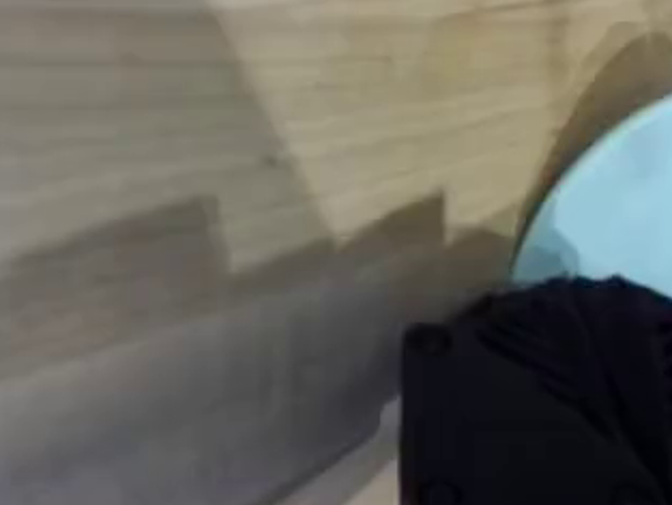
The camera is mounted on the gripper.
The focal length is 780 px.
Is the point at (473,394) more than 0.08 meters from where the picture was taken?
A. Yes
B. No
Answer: A
